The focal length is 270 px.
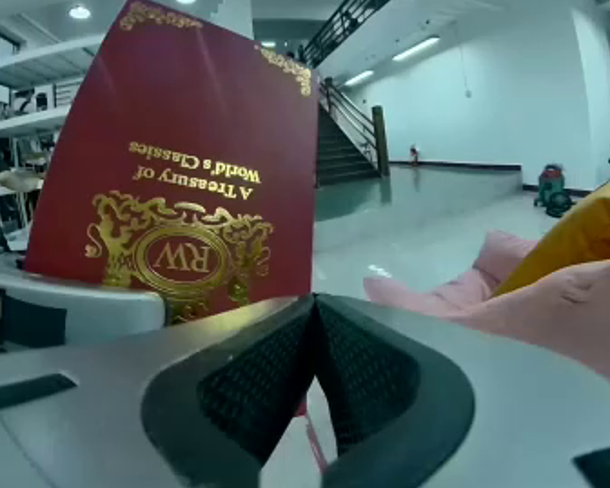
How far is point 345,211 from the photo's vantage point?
2897 millimetres

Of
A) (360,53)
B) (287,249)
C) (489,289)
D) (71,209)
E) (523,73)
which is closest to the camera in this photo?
(71,209)

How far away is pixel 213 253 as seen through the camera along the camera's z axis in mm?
156

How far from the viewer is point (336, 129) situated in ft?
16.608

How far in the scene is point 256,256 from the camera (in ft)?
0.548

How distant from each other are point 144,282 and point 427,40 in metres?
4.831

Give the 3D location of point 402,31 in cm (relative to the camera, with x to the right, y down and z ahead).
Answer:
(162.3, -343.0, 344.4)

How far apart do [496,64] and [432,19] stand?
1.262 metres

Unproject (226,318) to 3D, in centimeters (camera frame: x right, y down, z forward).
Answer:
(-2.6, 2.6, 9.4)

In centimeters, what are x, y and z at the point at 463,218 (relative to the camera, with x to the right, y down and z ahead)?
(171.6, -20.6, 272.3)

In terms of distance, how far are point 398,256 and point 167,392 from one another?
7.713ft

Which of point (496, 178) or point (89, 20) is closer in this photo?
point (89, 20)

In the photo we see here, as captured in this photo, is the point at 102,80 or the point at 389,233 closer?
the point at 102,80

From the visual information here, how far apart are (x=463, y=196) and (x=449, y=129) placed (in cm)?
161.3

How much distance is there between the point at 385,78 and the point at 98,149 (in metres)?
5.848

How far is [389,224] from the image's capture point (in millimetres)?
2722

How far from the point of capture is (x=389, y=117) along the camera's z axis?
5028mm

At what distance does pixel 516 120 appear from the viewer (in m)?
2.795

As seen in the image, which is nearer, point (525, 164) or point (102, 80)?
point (102, 80)

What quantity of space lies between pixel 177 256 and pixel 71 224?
0.197 feet

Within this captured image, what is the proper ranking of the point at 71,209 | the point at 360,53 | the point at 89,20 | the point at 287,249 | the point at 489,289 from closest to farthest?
the point at 71,209
the point at 287,249
the point at 489,289
the point at 89,20
the point at 360,53

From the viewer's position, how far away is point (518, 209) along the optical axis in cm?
258.3

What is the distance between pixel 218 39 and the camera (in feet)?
0.504
